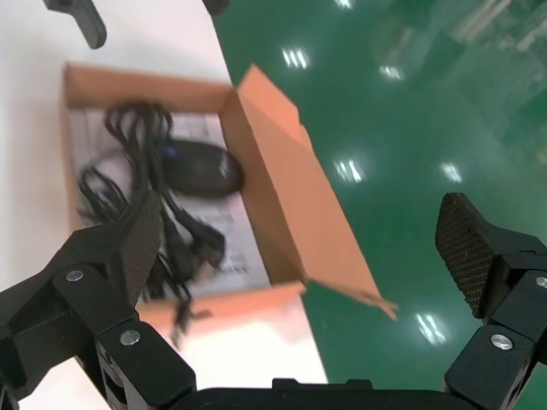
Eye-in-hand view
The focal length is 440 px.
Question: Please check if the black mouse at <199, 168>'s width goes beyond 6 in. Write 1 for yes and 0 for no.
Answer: 0

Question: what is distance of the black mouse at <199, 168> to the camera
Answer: 42.4 cm

